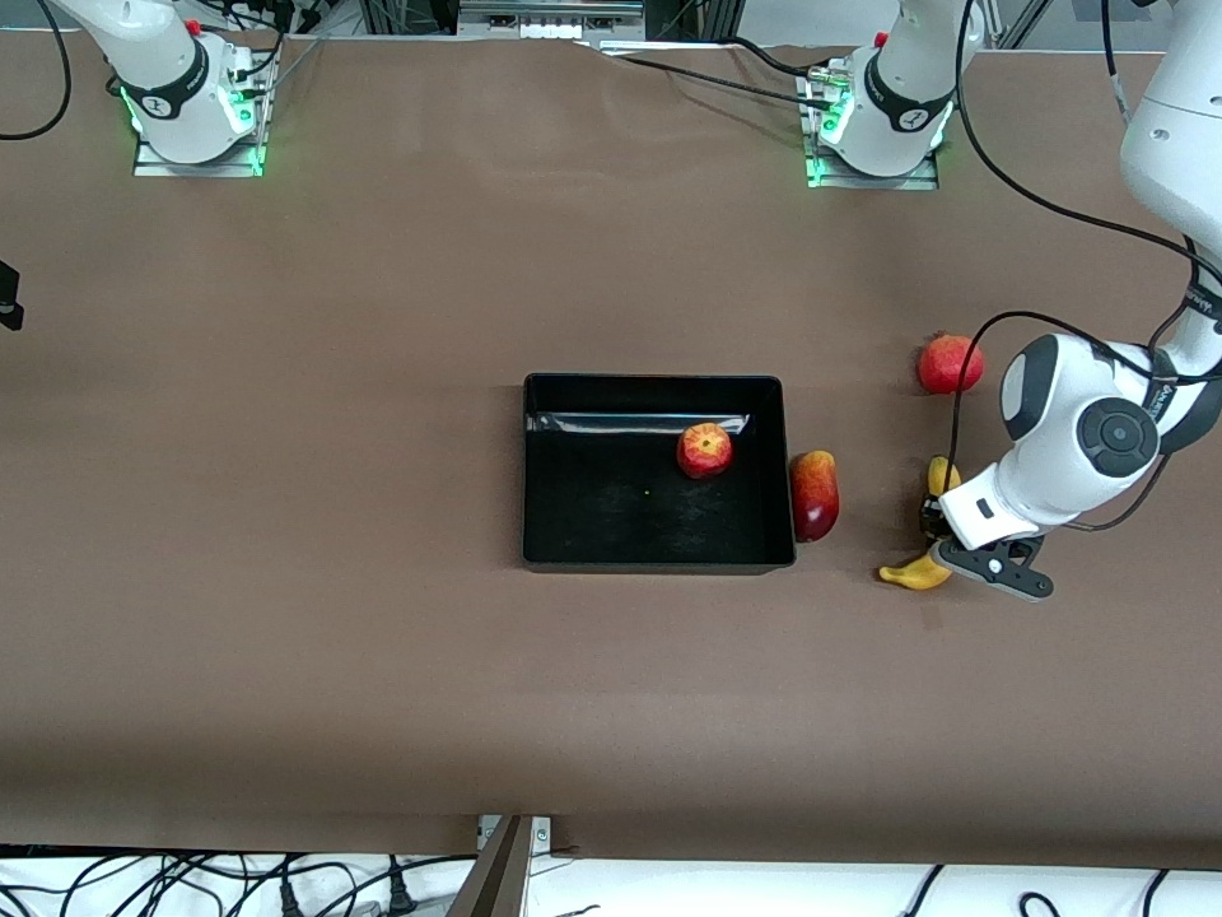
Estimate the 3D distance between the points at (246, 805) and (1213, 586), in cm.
123.1
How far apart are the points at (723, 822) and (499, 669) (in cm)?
31.5
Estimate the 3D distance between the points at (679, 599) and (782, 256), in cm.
53.0
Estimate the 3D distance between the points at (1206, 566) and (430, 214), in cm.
114.4
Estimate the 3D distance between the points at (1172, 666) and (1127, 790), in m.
0.169
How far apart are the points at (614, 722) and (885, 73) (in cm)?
93.6
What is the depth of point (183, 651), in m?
1.030
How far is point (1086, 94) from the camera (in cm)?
130.0
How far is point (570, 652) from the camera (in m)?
1.030
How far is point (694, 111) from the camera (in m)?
1.288
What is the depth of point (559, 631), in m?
1.038
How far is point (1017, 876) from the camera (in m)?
0.954
